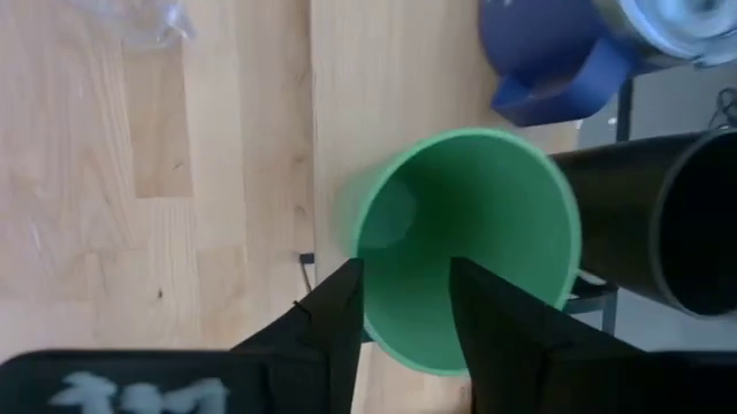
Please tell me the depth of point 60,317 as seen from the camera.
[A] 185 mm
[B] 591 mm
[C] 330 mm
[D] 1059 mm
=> C
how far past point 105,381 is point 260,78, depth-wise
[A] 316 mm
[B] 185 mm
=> A
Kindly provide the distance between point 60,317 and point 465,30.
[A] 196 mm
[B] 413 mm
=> B
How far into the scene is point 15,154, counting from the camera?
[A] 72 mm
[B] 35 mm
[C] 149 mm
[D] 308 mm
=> D
